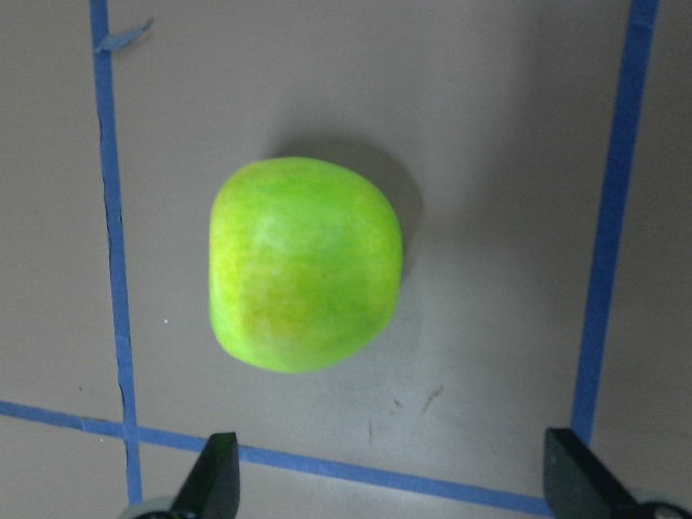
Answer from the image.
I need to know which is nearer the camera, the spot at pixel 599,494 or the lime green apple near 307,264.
The spot at pixel 599,494.

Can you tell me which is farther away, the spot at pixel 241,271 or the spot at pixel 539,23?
The spot at pixel 539,23.

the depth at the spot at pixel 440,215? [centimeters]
Approximately 22.4 cm.

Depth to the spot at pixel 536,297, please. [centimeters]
Approximately 22.4 cm.

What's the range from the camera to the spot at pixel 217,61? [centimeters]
Approximately 22.7 cm.

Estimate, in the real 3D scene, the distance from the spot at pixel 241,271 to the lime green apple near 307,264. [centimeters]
Approximately 2.2 cm.

